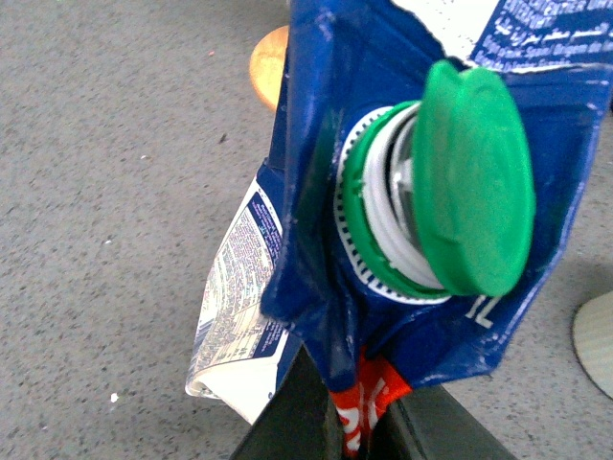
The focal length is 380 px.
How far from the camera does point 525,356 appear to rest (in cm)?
25.1

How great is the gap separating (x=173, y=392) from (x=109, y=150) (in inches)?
7.27

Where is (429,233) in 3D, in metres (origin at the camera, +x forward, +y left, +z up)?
(0.054, -0.017, 0.000)

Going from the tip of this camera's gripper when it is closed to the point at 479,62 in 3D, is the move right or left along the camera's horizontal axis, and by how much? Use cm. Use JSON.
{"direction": "right", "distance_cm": 2.3}

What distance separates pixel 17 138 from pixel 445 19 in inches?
12.72

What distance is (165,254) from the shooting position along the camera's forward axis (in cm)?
25.4

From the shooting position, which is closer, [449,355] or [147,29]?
[449,355]

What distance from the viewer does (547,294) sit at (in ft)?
0.906

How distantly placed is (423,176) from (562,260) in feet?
0.997

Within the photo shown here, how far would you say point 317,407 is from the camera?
63 mm

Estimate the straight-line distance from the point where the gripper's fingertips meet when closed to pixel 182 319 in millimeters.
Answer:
162

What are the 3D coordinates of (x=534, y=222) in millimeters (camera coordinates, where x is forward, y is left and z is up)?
(66, -40, 2)

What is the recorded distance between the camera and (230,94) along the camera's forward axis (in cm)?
33.1

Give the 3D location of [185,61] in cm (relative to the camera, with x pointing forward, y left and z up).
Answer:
(34.4, 10.9, 15.7)

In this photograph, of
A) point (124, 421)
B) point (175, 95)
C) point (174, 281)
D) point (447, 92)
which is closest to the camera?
point (447, 92)

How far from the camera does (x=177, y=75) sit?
335mm

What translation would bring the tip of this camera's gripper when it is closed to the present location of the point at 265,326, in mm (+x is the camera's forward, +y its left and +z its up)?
(20, 23, -10)

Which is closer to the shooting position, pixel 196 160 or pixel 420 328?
pixel 420 328

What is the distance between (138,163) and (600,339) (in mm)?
336

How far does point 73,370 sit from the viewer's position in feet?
0.701

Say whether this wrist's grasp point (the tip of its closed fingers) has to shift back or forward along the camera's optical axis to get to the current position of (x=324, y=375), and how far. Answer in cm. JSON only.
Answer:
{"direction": "back", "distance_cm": 3.7}

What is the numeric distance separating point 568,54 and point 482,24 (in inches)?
0.63

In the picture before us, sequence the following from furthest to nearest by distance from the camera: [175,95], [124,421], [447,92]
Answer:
[175,95]
[124,421]
[447,92]

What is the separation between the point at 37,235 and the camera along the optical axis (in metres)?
0.249

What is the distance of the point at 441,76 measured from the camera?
0.053 metres

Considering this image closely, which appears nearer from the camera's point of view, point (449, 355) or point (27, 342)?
point (449, 355)

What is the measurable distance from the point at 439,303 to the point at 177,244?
0.221 meters
